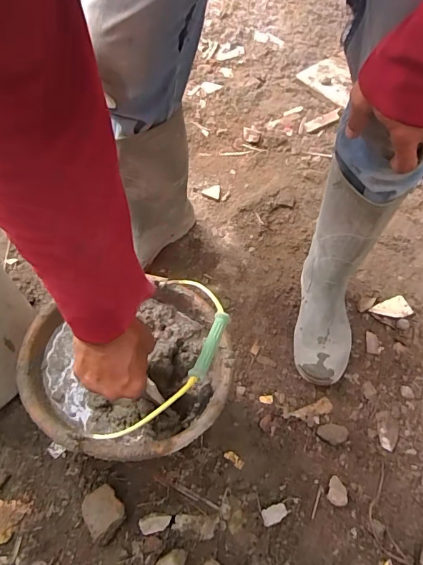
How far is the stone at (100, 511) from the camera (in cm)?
64.9
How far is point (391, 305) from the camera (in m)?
0.850
